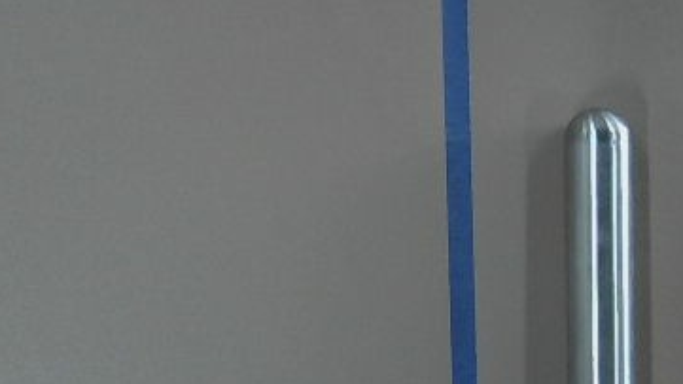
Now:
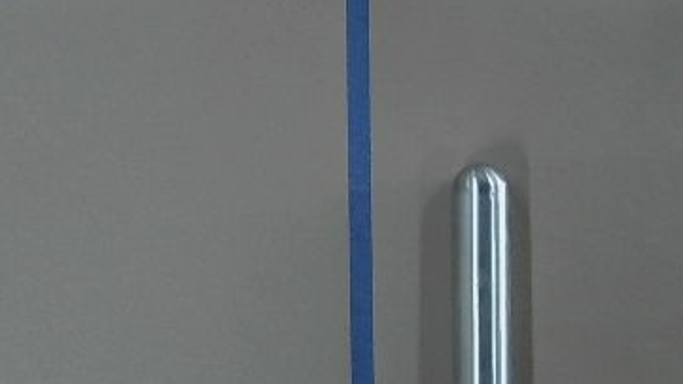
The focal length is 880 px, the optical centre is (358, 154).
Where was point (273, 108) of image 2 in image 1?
[359, 50]
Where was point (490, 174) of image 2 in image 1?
[610, 120]
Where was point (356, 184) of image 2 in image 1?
[455, 134]
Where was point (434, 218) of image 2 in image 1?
[542, 170]
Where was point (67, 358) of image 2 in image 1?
[136, 334]
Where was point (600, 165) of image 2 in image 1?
out of view
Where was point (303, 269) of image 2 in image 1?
[397, 230]
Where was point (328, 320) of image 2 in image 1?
[425, 286]
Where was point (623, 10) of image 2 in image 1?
out of view
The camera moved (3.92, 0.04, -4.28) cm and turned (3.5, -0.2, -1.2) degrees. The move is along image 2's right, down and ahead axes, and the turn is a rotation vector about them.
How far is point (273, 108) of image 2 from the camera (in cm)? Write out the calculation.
Same point in image 1: (359, 50)
Lens distortion: small
Corrected for the turn = (359, 50) rotated by (-3.5, 0.2, 1.2) degrees = (364, 104)
Disparity in x = 364 - 273 = 91 px
Pixels from centre = 364 - 358 = 6 px
Depth = (focal length * move right - pixels from centre * move ahead) / disparity = (880 * 3.92 - 6 * (-4.28)) / 91 = (3449.6 - (-25.68)) / 91 = 3475.28 / 91 = 38.2 cm
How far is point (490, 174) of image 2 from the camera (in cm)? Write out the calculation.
Same point in image 1: (610, 120)
Lens distortion: small
Corrected for the turn = (610, 120) rotated by (-3.5, 0.2, 1.2) degrees = (613, 179)
Disparity in x = 613 - 490 = 123 px
Pixels from centre = 613 - 358 = 255 px
Depth = (focal length * move right - pixels from centre * move ahead) / disparity = (880 * 3.92 - 255 * (-4.28)) / 123 = (3449.6 - (-1091.4)) / 123 = 4541 / 123 = 36.9 cm
